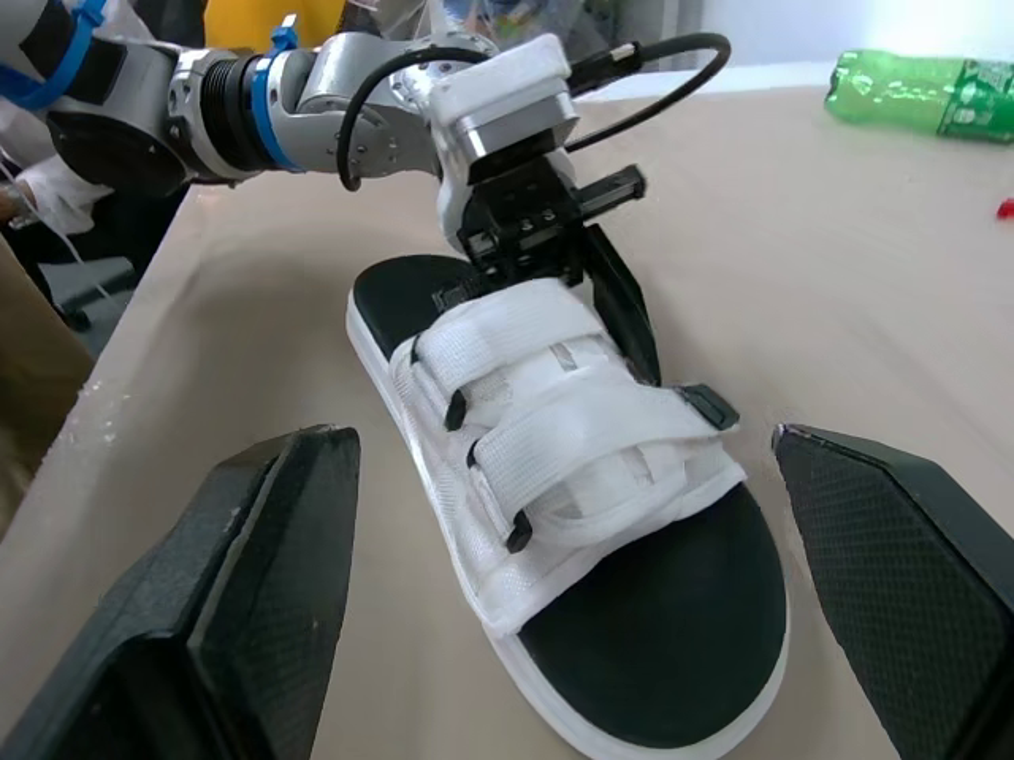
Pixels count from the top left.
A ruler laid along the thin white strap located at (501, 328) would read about 5.5 centimetres.
